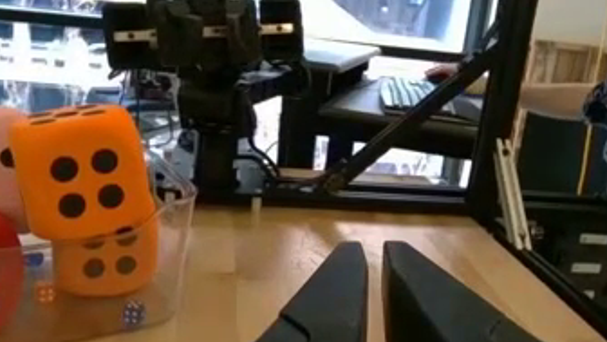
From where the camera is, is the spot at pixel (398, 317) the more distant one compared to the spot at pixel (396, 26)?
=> no
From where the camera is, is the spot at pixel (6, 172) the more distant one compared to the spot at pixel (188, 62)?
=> no
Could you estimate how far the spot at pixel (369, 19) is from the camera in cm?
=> about 296 centimetres
